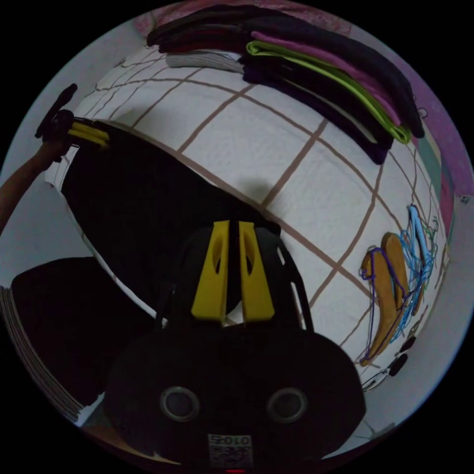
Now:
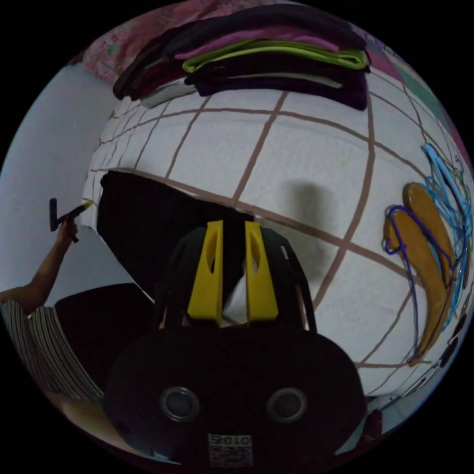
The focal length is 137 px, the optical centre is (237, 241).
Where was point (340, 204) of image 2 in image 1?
[342, 236]
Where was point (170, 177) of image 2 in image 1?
[185, 153]
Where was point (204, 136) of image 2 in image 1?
[239, 124]
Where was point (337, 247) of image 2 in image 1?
[331, 268]
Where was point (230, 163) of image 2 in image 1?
[265, 167]
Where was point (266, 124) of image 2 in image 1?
[306, 144]
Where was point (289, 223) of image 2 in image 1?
[304, 242]
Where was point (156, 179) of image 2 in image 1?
[163, 149]
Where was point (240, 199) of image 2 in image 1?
[267, 208]
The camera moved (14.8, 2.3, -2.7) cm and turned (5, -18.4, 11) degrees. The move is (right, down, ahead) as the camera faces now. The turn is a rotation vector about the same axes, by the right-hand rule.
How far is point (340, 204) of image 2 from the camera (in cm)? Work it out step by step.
Match in image 1: (342, 236)
Lens distortion: too large to triangulate
Estimated depth ≈ 23.3 cm
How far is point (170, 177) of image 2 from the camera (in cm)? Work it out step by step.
Match in image 1: (185, 153)
Lens distortion: too large to triangulate
Estimated depth ≈ 39.0 cm
